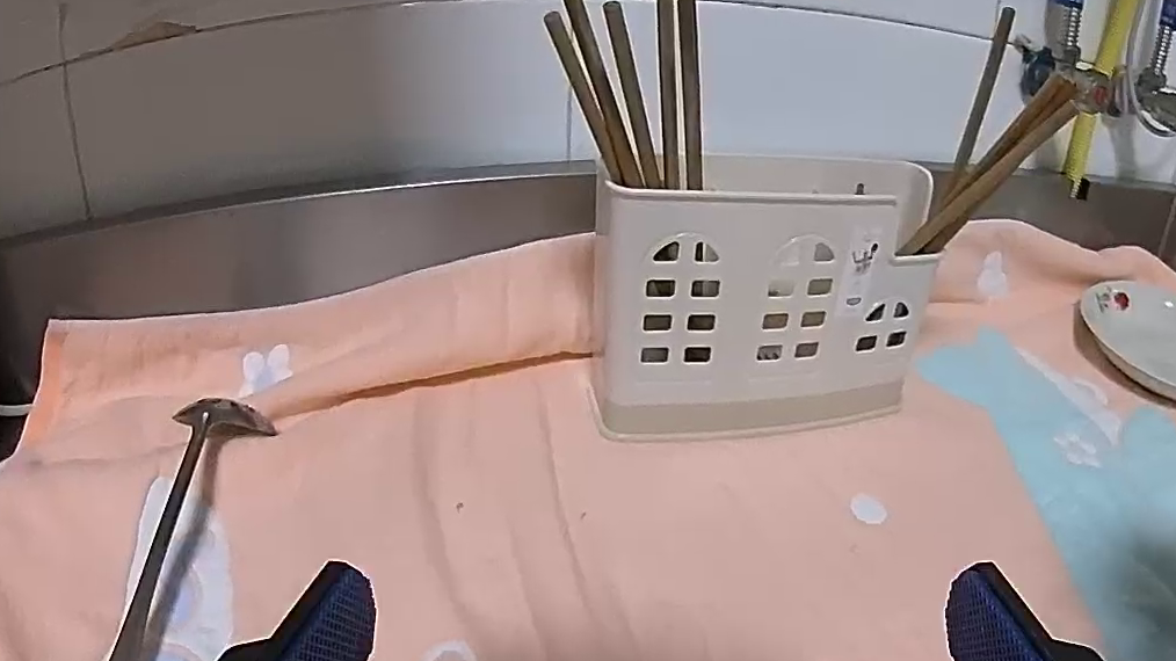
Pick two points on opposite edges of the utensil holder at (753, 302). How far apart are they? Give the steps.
Actual span ≈ 15.3 cm
Edge pixels: (765, 158), (765, 430)
Span in the image = 430 − 158 = 272 px
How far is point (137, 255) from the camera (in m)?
0.350
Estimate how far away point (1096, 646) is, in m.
0.273
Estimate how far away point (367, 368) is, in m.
0.392
